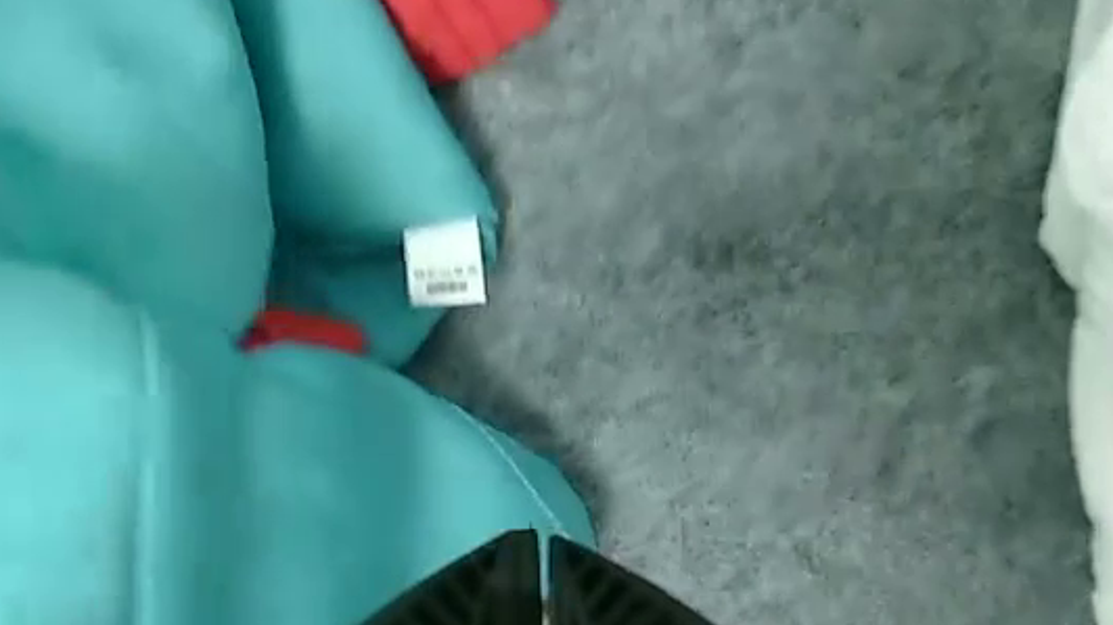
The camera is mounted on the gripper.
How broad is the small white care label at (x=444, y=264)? 1.3 cm
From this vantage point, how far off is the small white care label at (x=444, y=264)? 16.9 cm
